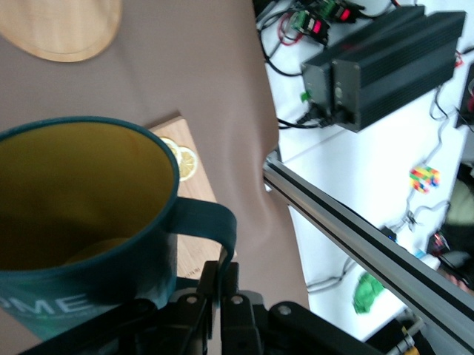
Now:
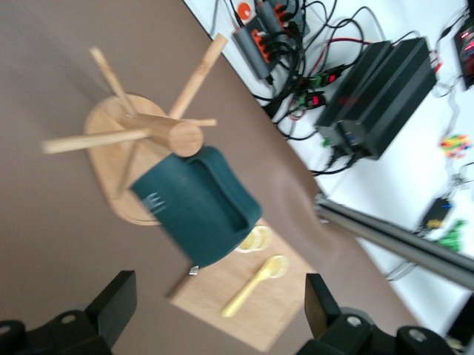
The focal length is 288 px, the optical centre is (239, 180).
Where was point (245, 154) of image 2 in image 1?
[205, 46]
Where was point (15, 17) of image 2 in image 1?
out of view
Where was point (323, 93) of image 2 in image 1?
[328, 29]
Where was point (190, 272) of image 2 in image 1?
hidden
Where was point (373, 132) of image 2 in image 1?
[367, 92]
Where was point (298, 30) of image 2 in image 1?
out of view
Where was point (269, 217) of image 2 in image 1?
[205, 148]
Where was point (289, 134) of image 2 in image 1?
[270, 56]
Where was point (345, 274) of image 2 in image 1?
[266, 263]
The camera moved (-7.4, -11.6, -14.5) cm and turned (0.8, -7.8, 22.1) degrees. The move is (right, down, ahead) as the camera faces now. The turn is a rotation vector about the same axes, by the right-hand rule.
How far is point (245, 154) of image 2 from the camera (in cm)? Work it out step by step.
Match in image 1: (205, 46)
Lens distortion: small
With the camera's turn undone = (205, 46) rotated by (-0.8, 7.8, -22.1) degrees = (198, 68)
Shift in y = 68 - 154 = -86 px
Pixels from centre = 68 - 180 = -112 px
Depth = (focal length * move down - pixels from centre * move ahead) / shift = (288 * (-11.6) - (-112) * (-14.5)) / (-86) = (-3340.8 - 1624) / (-86) = -4964.8 / (-86) = 57.7 cm
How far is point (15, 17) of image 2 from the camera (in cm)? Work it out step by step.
Match in image 1: out of view, so can't triangulate
Depth by eye ≈ 35.3 cm
